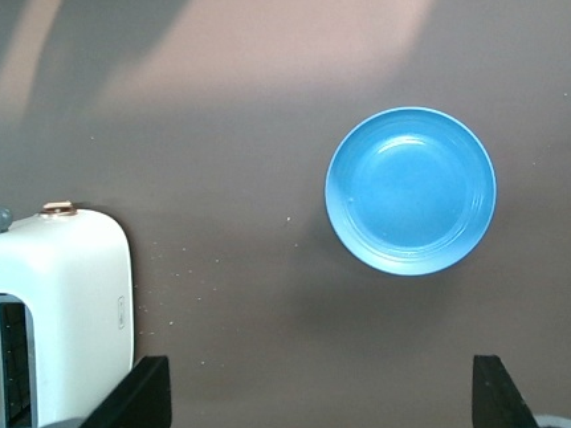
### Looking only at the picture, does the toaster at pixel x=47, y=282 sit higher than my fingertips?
yes

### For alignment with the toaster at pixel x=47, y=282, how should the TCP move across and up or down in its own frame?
left 27.9cm; down 6.8cm

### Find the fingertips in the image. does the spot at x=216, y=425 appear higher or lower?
lower

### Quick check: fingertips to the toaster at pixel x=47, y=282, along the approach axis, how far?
~30.6cm

